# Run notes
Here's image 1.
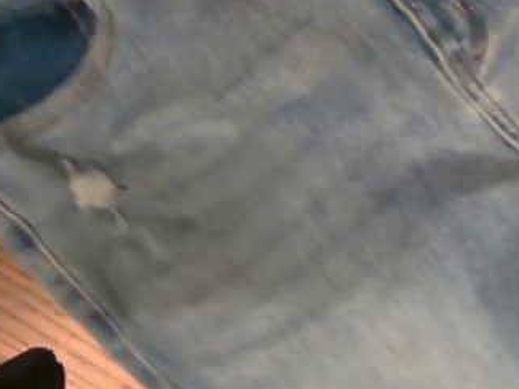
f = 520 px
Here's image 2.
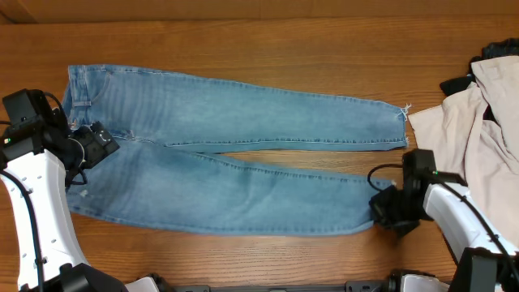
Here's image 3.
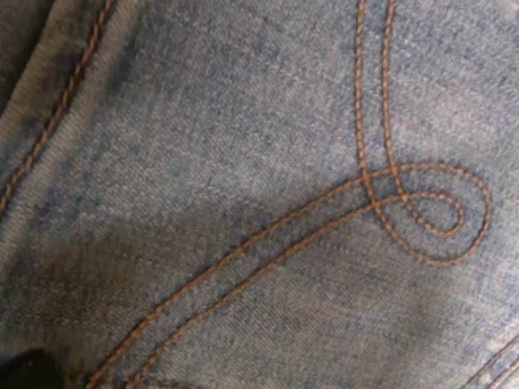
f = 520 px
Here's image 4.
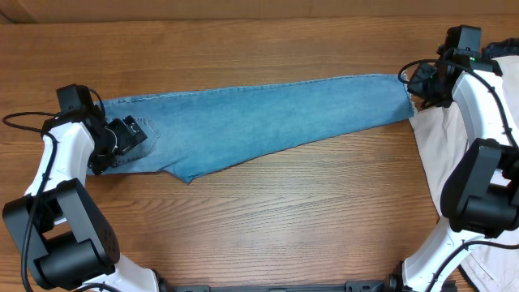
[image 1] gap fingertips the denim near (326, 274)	0.162 metres
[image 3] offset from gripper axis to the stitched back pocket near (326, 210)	right: 0.004 metres; up: 0.018 metres
